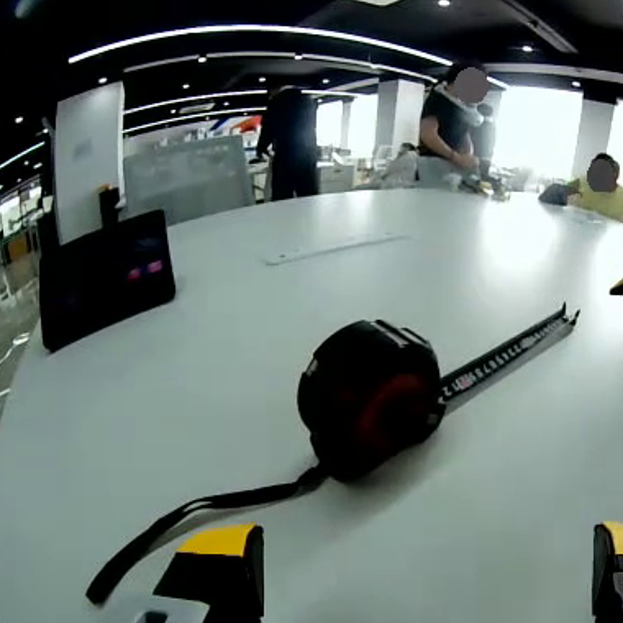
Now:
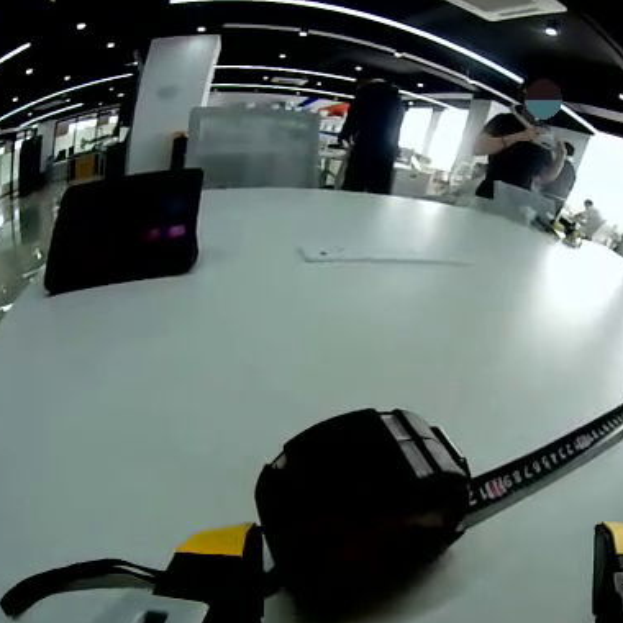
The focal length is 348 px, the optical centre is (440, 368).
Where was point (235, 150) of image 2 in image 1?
[171, 188]
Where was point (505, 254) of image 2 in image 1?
[442, 220]
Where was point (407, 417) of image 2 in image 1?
[386, 322]
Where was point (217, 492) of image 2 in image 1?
[258, 438]
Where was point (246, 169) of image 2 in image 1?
[177, 205]
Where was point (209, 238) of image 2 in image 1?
[179, 268]
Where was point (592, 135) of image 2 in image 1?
[504, 90]
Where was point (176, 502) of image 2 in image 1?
[228, 455]
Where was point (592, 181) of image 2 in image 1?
[512, 134]
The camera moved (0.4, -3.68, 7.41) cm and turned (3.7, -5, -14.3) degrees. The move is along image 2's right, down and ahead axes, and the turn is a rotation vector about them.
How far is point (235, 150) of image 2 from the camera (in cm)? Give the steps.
In image 1: (171, 188)
Lens distortion: too large to triangulate
Depth by eye ~ 75.9 cm
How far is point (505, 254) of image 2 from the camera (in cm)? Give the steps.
In image 1: (442, 220)
Lens distortion: too large to triangulate
Depth by eye ~ 77.1 cm
